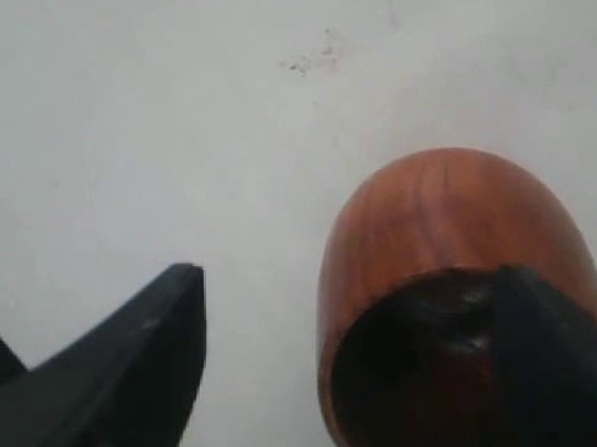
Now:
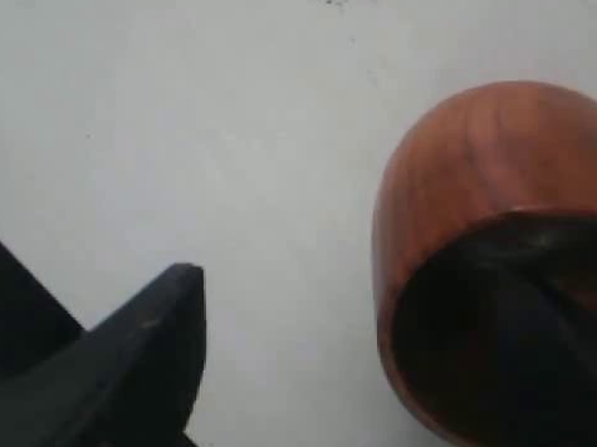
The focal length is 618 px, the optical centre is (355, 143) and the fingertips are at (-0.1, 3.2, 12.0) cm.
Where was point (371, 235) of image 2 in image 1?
[320, 278]
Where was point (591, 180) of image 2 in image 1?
[523, 242]
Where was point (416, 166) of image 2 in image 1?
[369, 217]
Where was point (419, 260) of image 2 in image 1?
[365, 305]
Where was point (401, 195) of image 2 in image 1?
[353, 242]
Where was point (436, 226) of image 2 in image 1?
[384, 275]
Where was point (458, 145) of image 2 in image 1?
[409, 202]
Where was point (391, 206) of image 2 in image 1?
[343, 252]
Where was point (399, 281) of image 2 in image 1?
[344, 323]
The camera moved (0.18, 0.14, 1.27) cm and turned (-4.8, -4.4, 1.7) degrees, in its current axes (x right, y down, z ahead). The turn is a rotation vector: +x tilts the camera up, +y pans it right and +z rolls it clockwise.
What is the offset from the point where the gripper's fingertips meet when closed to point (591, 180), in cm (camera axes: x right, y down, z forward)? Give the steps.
Match in image 1: (523, 242)
Lens distortion: small, but there's too little parallax to triangulate reliably
Estimated depth ≈ 11.9 cm
Right of the camera = (x - centre x) × depth / focal length = (591 - 355) × 11.9 / 618 = 4.5 cm
Down from the camera = (y - centre y) × depth / focal length = (180 - 143) × 11.9 / 618 = 0.7 cm
From the fingertips = (right, down, depth) - fingertips = (4.5, 0.7, 11.9) - (-0.1, 3.2, 12.0) = (4.6, -2.5, -0.1) cm
Would the fingertips close on that exact spot? no
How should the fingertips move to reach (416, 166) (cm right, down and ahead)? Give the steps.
Match in image 1: (369, 217)
Lens distortion: small
Without the rotation = (369, 217) rotated by (4.8, 4.4, -1.7) degrees = (418, 164)
Parallax in x = 418 - 416 = 2 px, too small to triangulate
Estimated depth ≈ 13.9 cm
Right of the camera = (x - centre x) × depth / focal length = (416 - 355) × 13.9 / 618 = 1.4 cm
Down from the camera = (y - centre y) × depth / focal length = (166 - 143) × 13.9 / 618 = 0.5 cm
From the fingertips = (right, down, depth) - fingertips = (1.4, 0.5, 13.9) - (-0.1, 3.2, 12.0) = (1.5, -2.7, 1.9) cm
Would the fingertips close on that exact spot? no
